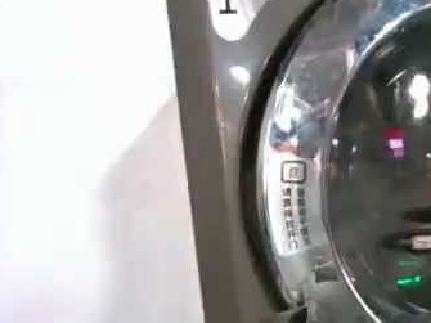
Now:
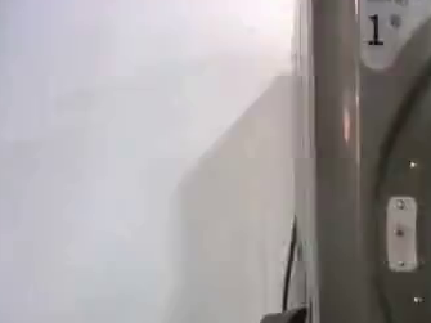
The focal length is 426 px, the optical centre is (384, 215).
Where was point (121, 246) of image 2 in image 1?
[40, 248]
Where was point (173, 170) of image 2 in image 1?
[90, 166]
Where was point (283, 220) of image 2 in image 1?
hidden
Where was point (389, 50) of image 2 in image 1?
[242, 18]
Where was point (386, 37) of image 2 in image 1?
[239, 5]
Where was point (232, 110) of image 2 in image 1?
[149, 99]
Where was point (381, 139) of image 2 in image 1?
[245, 110]
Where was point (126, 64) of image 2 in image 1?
[25, 57]
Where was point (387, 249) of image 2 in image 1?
[265, 220]
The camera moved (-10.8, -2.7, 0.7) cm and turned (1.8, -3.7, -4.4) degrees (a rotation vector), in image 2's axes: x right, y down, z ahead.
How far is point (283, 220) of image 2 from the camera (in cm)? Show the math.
In image 1: hidden, so can't triangulate
Depth by eye: about 117.7 cm
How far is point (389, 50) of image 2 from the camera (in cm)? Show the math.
In image 1: (242, 18)
Lens distortion: small
Corrected for the turn = (242, 18) rotated by (-1.8, 3.7, 4.4) degrees = (288, 28)
Parallax in x = 288 - 389 = -101 px
Pixels from centre = 288 - 384 = -96 px
Depth = (focal length * move right - pixels from centre * move ahead) / parallax = (426 * (-10.8) - (-96) * 0.7) / (-101) = (-4600.8 - (-67.2)) / (-101) = -4533.6 / (-101) = 44.9 cm
